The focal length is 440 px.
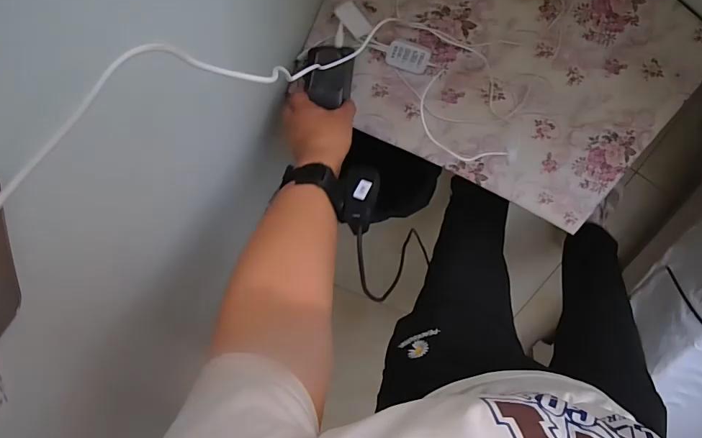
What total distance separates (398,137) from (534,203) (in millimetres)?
225

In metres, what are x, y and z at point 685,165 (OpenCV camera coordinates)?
(0.791, -0.174, 0.850)

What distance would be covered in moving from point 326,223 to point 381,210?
50.7cm

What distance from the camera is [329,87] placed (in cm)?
54.3

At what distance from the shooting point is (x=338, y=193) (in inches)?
17.61

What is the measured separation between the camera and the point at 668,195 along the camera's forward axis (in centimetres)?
90.1

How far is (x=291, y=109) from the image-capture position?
0.55 metres

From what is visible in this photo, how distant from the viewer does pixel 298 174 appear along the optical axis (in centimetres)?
44.3

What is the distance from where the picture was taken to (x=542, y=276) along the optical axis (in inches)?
46.25

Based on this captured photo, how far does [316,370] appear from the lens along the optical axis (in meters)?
0.30

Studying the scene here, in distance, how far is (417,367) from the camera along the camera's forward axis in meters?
0.51

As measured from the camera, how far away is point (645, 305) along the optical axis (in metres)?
0.81

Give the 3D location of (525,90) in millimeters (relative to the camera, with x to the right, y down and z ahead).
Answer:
(219, -179, 539)

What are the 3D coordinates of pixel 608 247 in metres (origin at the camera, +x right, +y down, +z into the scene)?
(0.547, 0.046, 0.835)
